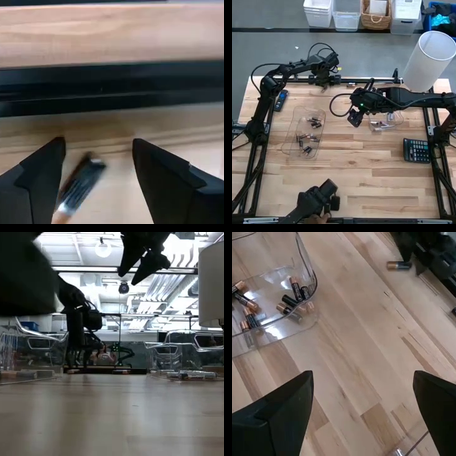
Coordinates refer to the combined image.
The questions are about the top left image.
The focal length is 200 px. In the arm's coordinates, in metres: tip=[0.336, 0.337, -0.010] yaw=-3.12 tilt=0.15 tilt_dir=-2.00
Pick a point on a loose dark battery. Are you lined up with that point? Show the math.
Loose dark battery: at (80, 186)
Going straight down, the gripper lands at: (101, 148)
Gap right in the image: about -0.011 m
Gap up in the image: about -0.019 m
Image right, in the arm's axes = (cos(yaw), sin(yaw)) = (cos(-3.12), sin(-3.12)) = (-1.000, -0.022)
Image up, in the arm's axes = (-sin(yaw), cos(yaw)) = (0.022, -1.000)
Move = gap right * image right + gap up * image up = -0.011 * (-1.000, -0.022) + (-0.019) * (0.022, -1.000) = (0.011, 0.019) m
Target = tip + move = (0.336, 0.337) + (0.011, 0.019) = (0.347, 0.356) m
Distance to move = sqrt(0.011^2 + 0.019^2) = 0.022 m
Lined up (within 0.02 m)? 0.022 >= 0.02, so no
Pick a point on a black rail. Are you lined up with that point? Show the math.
Black rail: at (67, 87)
Going straight down, the gripper lands at: (101, 148)
Gap right in the image: about -0.016 m
Gap up in the image: about 0.035 m
Image right, in the arm's axes = (cos(yaw), sin(yaw)) = (cos(-3.12), sin(-3.12)) = (-1.000, -0.022)
Image up, in the arm's axes = (-sin(yaw), cos(yaw)) = (0.022, -1.000)
Move = gap right * image right + gap up * image up = -0.016 * (-1.000, -0.022) + 0.035 * (0.022, -1.000) = (0.017, -0.035) m
Target = tip + move = (0.336, 0.337) + (0.017, -0.035) = (0.353, 0.302) m
Distance to move = sqrt(0.017^2 + (-0.035)^2) = 0.039 m
Lined up (within 0.02 m)? 0.039 >= 0.02, so no
